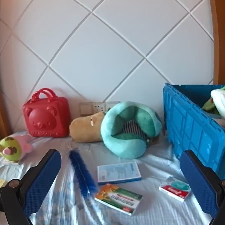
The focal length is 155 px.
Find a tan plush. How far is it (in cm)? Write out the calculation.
Position in the image: (87, 127)
Opposite edges: (86, 116), (89, 142)
Apparent size = sqrt((89 - 86)^2 + (142 - 116)^2) = 26 px
Physical size ≈ 14.4 cm
Depth = focal length * physical size / apparent size = 155 * 14.4 / 26 = 85.8 cm
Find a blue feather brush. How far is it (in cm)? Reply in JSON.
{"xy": [83, 173], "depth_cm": 58.3}
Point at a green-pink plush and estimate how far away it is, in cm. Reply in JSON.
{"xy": [11, 148], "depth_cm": 57.4}
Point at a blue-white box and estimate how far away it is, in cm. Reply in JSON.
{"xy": [119, 172], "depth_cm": 58.2}
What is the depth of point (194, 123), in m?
0.39
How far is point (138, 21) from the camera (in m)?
0.80
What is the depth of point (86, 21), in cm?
80.4
